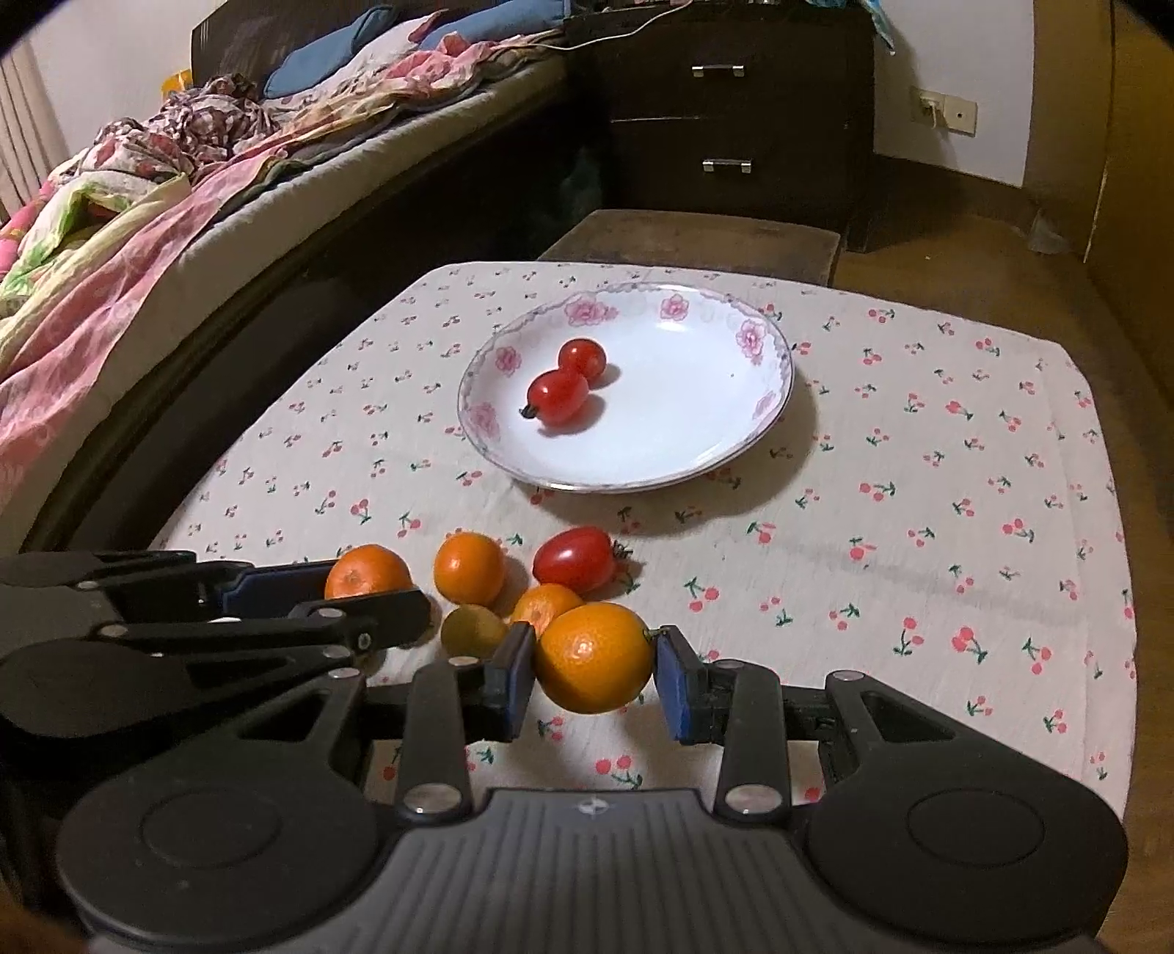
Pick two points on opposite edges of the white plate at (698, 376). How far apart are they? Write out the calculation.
Real size: about 18.3 cm
Opposite edges: (458, 416), (791, 360)
Size in pixels = sqrt((791 - 458)^2 + (416 - 360)^2) = 338 px
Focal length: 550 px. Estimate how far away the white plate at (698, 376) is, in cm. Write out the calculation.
Distance = focal length * real size / size in pixels = 550 * 18.3 / 338 = 29.8 cm
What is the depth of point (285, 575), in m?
0.173
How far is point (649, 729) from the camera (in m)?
0.205
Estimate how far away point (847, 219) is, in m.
0.868
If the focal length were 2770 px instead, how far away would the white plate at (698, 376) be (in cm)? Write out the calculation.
Distance = focal length * real size / size in pixels = 2770 * 18.3 / 338 = 150.0 cm
